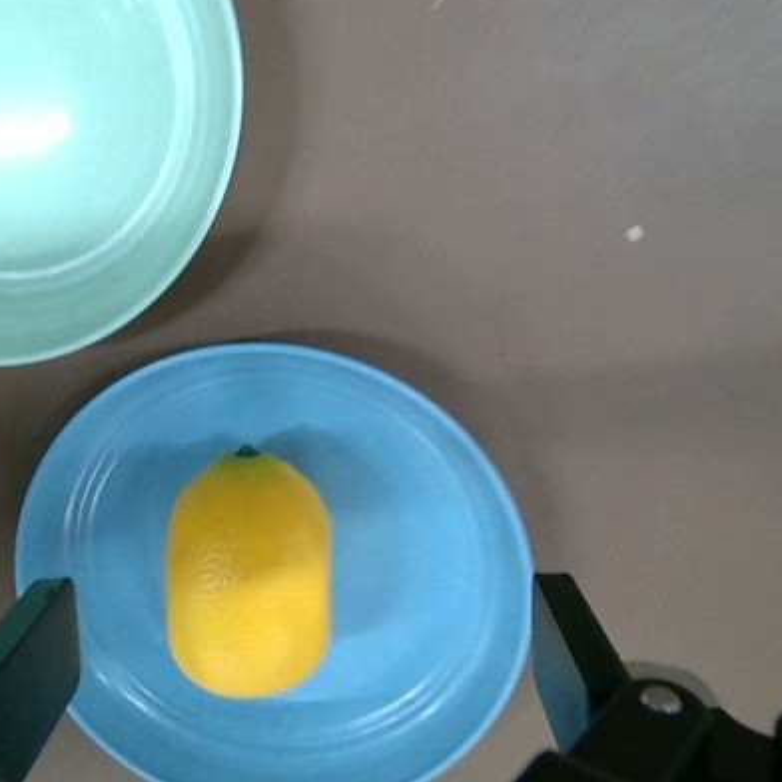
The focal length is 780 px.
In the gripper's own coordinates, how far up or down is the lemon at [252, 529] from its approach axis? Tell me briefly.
Move the gripper 24 millimeters down.
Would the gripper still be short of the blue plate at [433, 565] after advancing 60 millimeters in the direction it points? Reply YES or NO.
YES
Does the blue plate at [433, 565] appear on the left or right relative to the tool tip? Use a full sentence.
Measured against the claw, the blue plate at [433, 565] lies right.
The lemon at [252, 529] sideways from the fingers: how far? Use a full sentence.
The horizontal offset in the image from the tool tip to the lemon at [252, 529] is 23 millimeters left.
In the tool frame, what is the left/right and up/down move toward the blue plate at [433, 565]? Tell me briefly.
Move 42 millimeters right and 54 millimeters down.
